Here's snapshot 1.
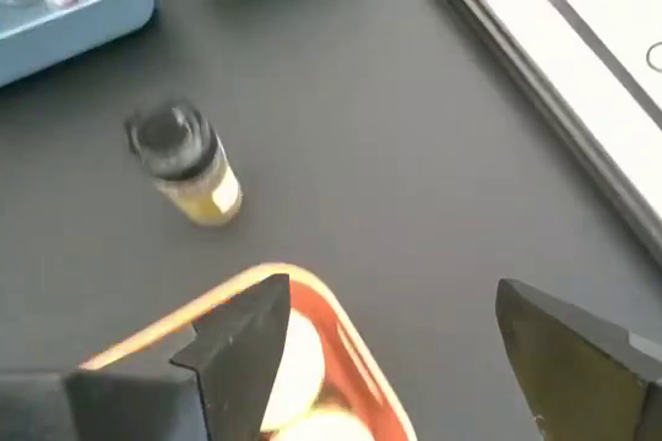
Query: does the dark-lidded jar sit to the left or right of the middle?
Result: left
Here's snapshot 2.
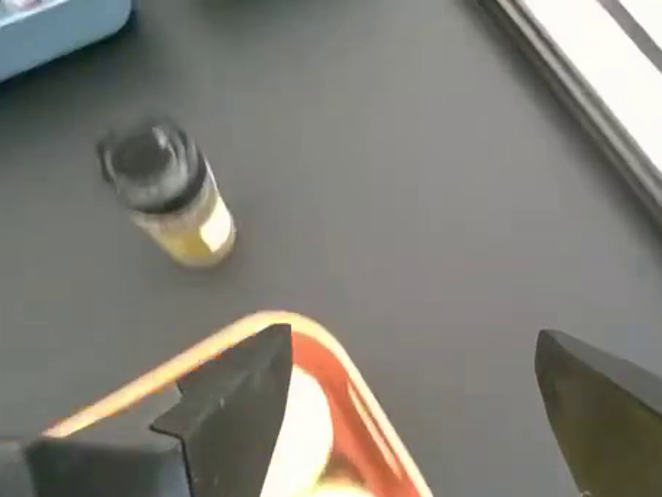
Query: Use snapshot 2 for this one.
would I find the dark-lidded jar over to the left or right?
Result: left
